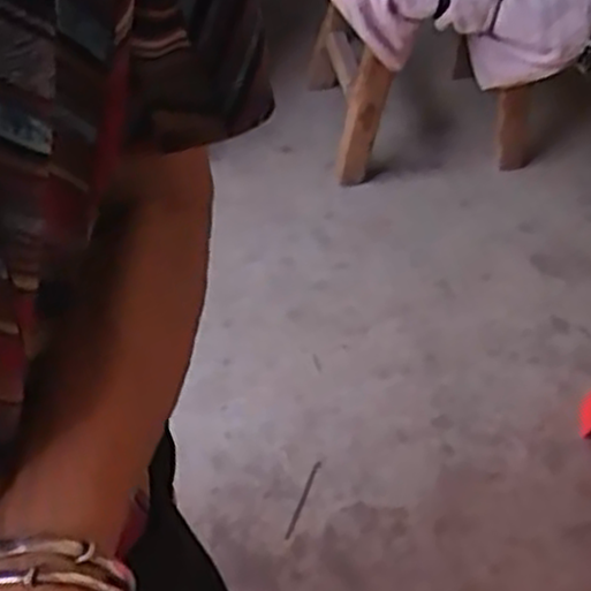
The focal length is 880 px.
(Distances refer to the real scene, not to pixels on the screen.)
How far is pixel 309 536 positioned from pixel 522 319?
456mm

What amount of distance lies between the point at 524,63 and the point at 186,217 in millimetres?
1008

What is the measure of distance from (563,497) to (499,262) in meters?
0.376

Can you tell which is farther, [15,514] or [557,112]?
[557,112]

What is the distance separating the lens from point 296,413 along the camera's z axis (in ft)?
3.907

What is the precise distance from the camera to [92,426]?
1.072ft

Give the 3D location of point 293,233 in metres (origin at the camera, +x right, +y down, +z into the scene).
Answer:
(-0.003, -0.097, 1.369)

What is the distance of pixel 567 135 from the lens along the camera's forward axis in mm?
1531

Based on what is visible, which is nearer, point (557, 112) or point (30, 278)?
point (30, 278)

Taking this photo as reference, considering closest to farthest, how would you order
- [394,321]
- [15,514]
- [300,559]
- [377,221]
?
1. [15,514]
2. [300,559]
3. [394,321]
4. [377,221]

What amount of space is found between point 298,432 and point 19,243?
91.8 centimetres

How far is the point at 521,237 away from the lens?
1422 mm

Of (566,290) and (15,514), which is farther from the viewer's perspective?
(566,290)

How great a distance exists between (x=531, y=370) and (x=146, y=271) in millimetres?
947

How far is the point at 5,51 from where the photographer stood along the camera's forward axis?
25.0cm

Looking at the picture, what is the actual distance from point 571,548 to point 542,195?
2.038 ft

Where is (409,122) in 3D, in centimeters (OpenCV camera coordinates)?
(20.2, -30.5, 154.7)

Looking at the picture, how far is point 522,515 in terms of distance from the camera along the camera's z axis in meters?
1.145

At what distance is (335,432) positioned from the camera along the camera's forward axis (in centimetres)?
117.5

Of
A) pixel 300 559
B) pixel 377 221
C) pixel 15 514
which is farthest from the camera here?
pixel 377 221

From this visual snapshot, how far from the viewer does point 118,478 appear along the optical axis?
0.332m

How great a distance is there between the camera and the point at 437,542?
1080 millimetres

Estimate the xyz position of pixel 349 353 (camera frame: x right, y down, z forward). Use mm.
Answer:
(77, 81, 1245)
